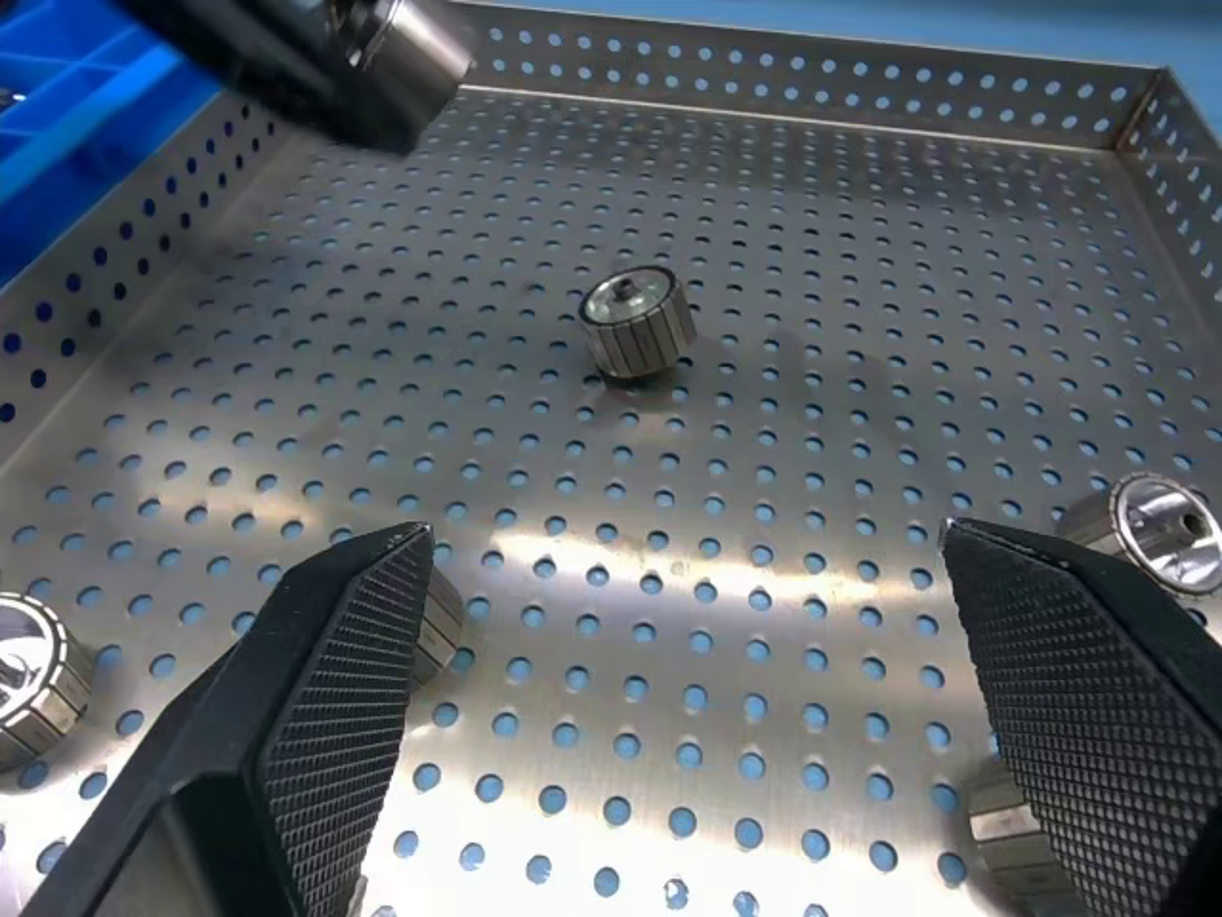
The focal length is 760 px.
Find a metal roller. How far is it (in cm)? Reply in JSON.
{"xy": [638, 323], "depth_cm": 25.3}
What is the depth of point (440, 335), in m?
0.294
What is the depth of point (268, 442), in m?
0.255
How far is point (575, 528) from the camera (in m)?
0.235
